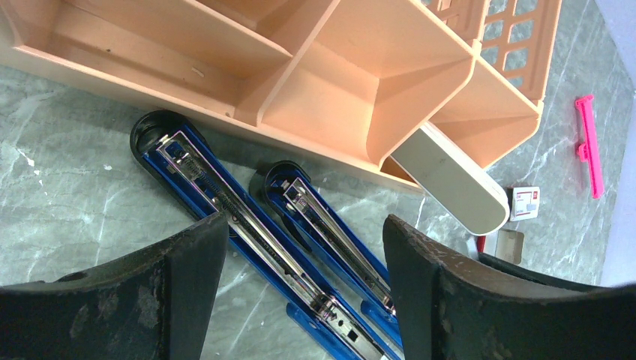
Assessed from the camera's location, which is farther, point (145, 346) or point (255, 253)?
point (255, 253)

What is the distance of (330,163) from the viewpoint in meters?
0.204

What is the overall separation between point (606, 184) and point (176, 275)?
76.5 centimetres

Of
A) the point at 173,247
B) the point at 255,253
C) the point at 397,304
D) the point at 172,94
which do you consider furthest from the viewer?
the point at 255,253

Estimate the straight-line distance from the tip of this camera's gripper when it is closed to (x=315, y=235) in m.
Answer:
0.048

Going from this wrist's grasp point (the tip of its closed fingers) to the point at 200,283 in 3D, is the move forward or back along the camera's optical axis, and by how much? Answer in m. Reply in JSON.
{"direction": "back", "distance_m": 0.034}

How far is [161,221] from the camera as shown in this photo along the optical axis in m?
0.162

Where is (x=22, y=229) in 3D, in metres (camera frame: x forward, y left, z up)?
(0.132, 0.122, -0.019)

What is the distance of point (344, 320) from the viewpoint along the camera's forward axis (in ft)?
0.667

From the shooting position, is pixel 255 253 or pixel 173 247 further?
pixel 255 253

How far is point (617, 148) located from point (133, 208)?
0.819m

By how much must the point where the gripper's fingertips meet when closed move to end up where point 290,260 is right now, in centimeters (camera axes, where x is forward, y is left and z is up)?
(3.3, 0.9, -2.7)

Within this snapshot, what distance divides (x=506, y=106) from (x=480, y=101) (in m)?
0.016

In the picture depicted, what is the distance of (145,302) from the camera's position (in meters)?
0.078

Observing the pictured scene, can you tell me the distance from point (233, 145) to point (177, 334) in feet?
0.350

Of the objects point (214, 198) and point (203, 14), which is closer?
point (203, 14)

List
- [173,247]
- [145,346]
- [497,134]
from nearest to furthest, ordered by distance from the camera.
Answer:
1. [145,346]
2. [173,247]
3. [497,134]

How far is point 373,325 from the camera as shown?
254mm

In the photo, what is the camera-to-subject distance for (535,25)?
0.213 meters

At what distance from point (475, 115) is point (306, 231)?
143 millimetres

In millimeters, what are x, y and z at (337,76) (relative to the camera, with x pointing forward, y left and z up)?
(186, -12, 60)

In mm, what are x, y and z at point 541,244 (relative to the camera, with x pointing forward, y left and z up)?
(438, -306, -86)

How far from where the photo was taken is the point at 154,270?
0.082 metres

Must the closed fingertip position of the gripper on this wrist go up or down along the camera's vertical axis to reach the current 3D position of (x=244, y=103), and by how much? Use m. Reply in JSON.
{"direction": "up", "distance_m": 0.056}

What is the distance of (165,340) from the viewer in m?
0.088

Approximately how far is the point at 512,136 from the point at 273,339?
7.98 inches

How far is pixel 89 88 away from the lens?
0.136 metres
